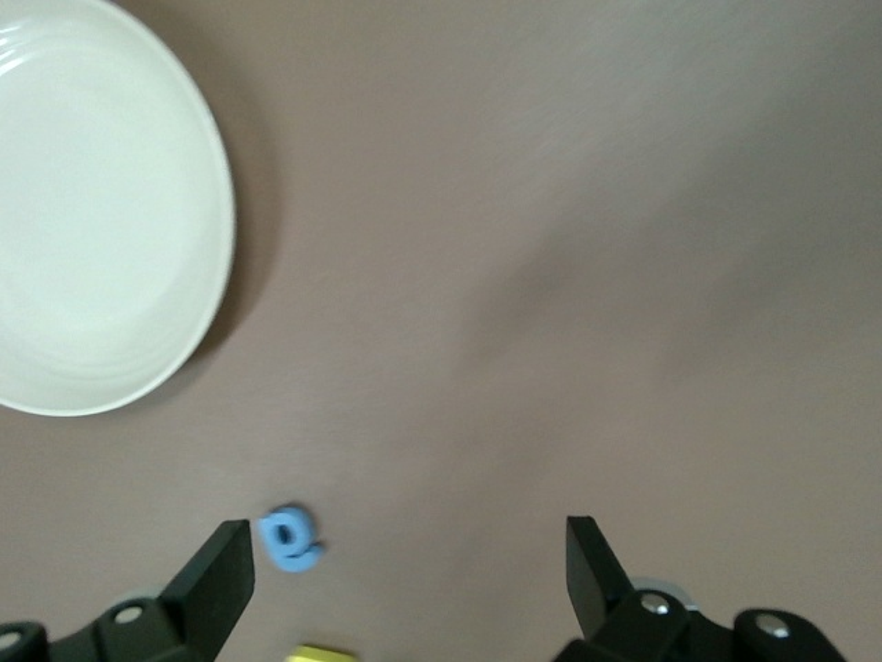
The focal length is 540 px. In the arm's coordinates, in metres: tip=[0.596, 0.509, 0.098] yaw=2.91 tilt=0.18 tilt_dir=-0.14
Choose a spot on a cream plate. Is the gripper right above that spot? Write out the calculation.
Cream plate: pixel (117, 219)
Spot straight below the gripper: (456, 429)
Error right in the picture ≈ -0.170 m
Error up in the picture ≈ 0.105 m
Picture right, in the arm's axes = (cos(yaw), sin(yaw)) = (cos(2.91), sin(2.91)) = (-0.973, 0.230)
Picture up, in the arm's axes = (-sin(yaw), cos(yaw)) = (-0.230, -0.973)
Move = error right · picture right + error up · picture up = -0.170 · (-0.973, 0.230) + 0.105 · (-0.230, -0.973) = (0.141, -0.141) m
New position = tip + move = (0.596, 0.509) + (0.141, -0.141) = (0.737, 0.368) m
Distance to move = √(0.141² + (-0.141)²) = 0.199 m
Lined up (within 0.02 m)? 0.199 ≥ 0.02, so no
